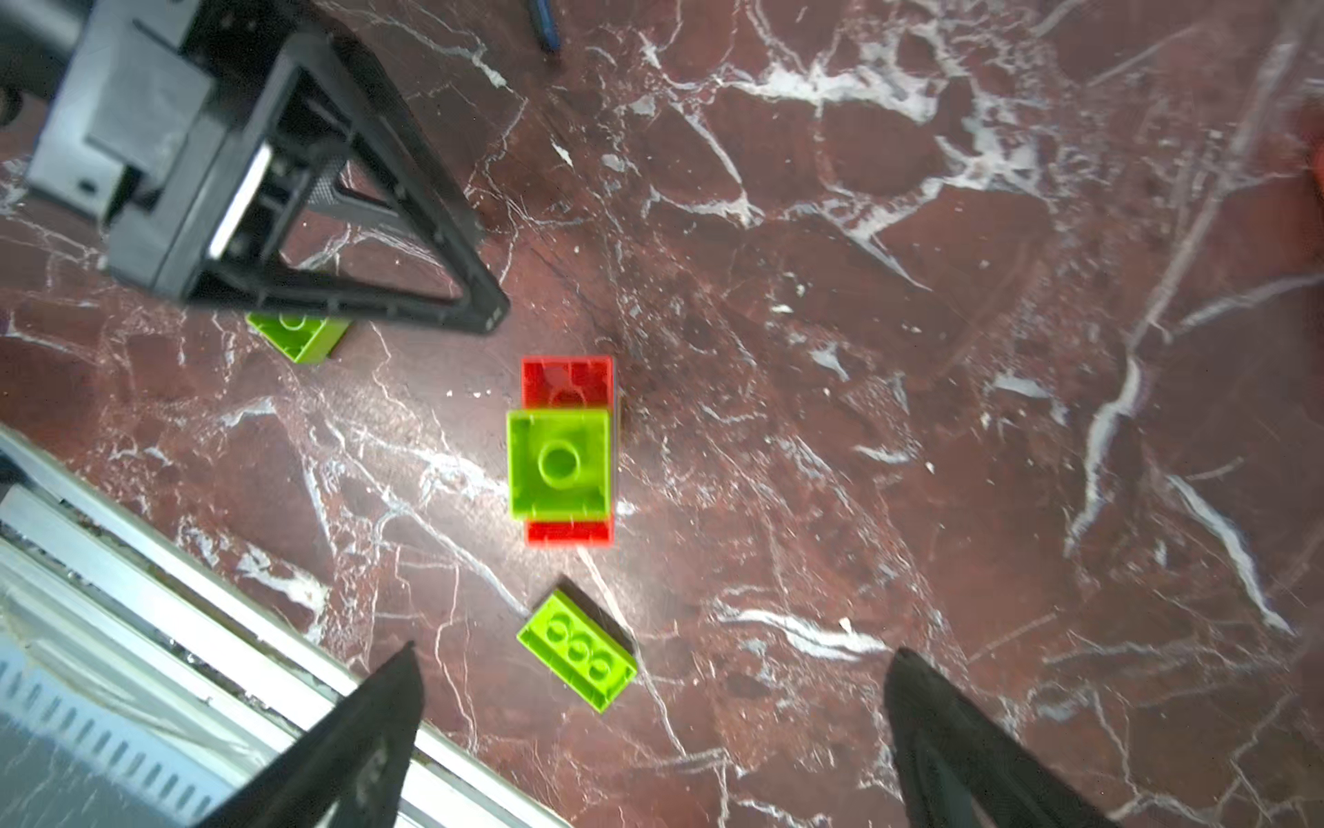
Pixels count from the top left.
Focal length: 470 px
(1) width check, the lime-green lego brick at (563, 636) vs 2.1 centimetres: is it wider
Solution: yes
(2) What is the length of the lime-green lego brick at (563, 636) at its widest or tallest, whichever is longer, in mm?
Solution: roughly 65 millimetres
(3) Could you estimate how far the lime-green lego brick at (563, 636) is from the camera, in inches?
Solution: roughly 10.5 inches
